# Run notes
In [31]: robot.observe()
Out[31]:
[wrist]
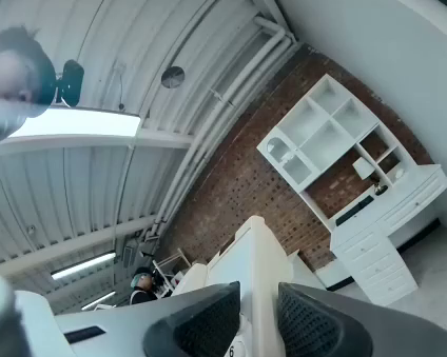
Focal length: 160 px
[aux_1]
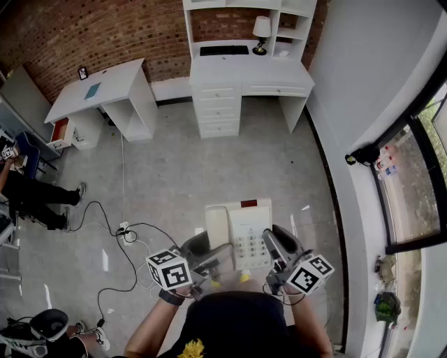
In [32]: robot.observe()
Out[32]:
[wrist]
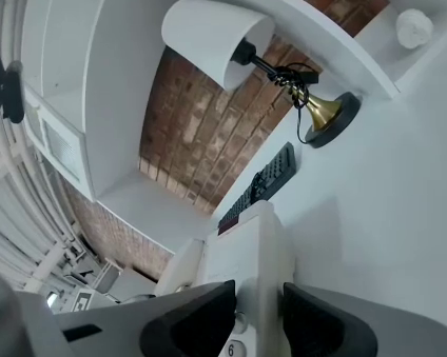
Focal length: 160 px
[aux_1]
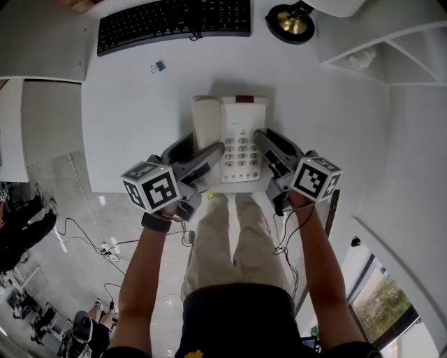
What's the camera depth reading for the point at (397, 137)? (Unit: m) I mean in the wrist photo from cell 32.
0.10 metres
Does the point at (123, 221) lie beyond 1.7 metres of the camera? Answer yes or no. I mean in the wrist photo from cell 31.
yes
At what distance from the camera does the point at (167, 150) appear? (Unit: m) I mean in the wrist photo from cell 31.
2.36 metres
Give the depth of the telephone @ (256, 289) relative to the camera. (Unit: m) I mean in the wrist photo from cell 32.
0.08 metres
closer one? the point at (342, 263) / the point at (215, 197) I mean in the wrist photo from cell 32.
the point at (342, 263)
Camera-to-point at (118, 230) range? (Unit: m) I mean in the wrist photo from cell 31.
2.70 metres
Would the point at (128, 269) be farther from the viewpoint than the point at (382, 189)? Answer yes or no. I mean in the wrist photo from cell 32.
yes
